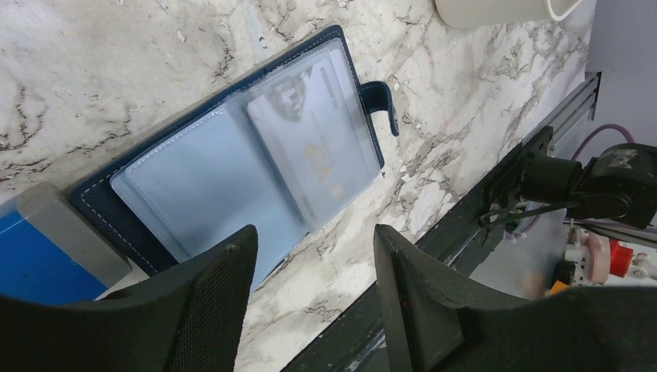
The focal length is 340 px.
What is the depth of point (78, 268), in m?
0.12
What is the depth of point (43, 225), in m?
0.11
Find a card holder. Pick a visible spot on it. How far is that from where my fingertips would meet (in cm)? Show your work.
Where the fingertips would meet: at (315, 232), depth: about 14.9 cm
Card holder: at (231, 170), depth: about 16.2 cm
Forward = object depth - fingertip depth = 16.2 - 14.9 = 1.3 cm
Right of the fingertips: about -4.1 cm
Down from the fingertips: about -2.8 cm
Straight-line distance = sqrt(forward^2 + right^2 + down^2) = sqrt(1.3^2 + (-4.1)^2 + (-2.8)^2) = 5.1 cm
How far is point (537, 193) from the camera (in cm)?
42.3
